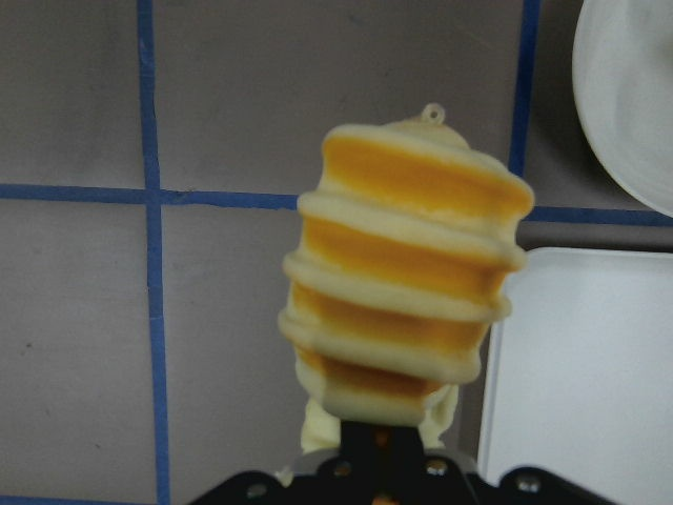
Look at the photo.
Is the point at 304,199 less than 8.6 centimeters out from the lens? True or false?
false

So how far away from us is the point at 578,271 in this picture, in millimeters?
roughly 332 millimeters

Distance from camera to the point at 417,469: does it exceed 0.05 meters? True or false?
true

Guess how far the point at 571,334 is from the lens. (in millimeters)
roughly 341 millimeters

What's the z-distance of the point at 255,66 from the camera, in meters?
roughly 0.310 meters

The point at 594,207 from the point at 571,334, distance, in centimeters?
roughly 8.9 centimeters

